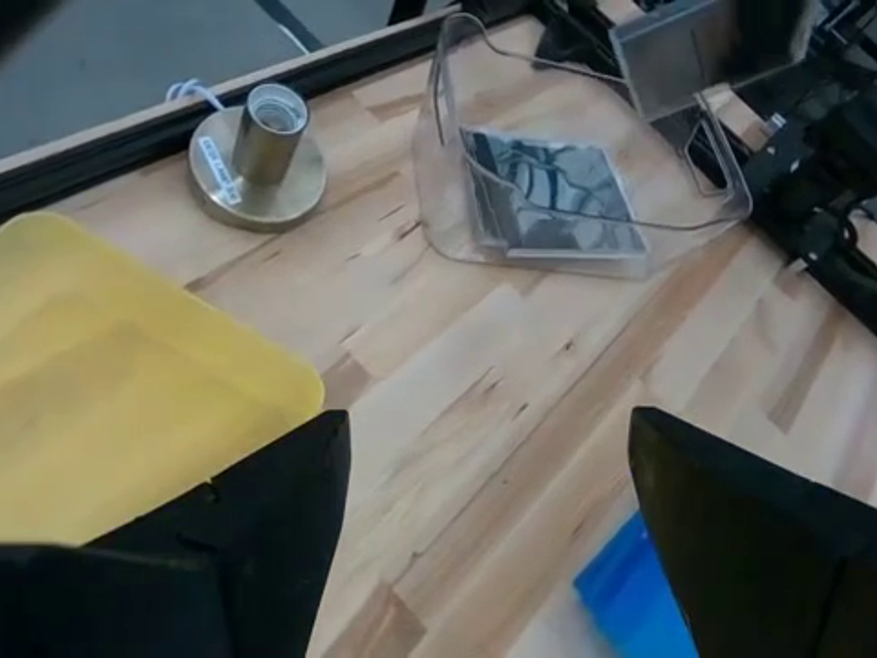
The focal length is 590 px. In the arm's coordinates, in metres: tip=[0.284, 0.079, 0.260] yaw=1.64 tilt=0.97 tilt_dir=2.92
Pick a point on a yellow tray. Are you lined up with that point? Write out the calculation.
Yellow tray: pixel (64, 392)
Spot straight below the gripper: (273, 615)
Error right in the picture ≈ -0.133 m
Error up in the picture ≈ 0.108 m
Picture right, in the arm's axes = (cos(yaw), sin(yaw)) = (cos(1.64), sin(1.64)) = (-0.069, 0.998)
Picture up, in the arm's axes = (-sin(yaw), cos(yaw)) = (-0.998, -0.069)
Move = error right × picture right + error up × picture up = -0.133 × (-0.069, 0.998) + 0.108 × (-0.998, -0.069) = (-0.099, -0.140) m
New position = tip + move = (0.284, 0.079) + (-0.099, -0.140) = (0.185, -0.061) m
Length of the move = √((-0.099)² + (-0.140)²) = 0.171 m
Lined up (within 0.02 m)? 0.171 ≥ 0.02, so no
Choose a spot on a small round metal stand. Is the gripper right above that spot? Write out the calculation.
Small round metal stand: pixel (256, 156)
Spot straight below the gripper: (273, 615)
Error right in the picture ≈ -0.060 m
Error up in the picture ≈ 0.265 m
Picture right, in the arm's axes = (cos(yaw), sin(yaw)) = (cos(1.64), sin(1.64)) = (-0.069, 0.998)
Picture up, in the arm's axes = (-sin(yaw), cos(yaw)) = (-0.998, -0.069)
Move = error right × picture right + error up × picture up = -0.060 × (-0.069, 0.998) + 0.265 × (-0.998, -0.069) = (-0.260, -0.078) m
New position = tip + move = (0.284, 0.079) + (-0.260, -0.078) = (0.024, 0.001) m
Length of the move = √((-0.260)² + (-0.078)²) = 0.271 m
Lined up (within 0.02 m)? 0.271 ≥ 0.02, so no
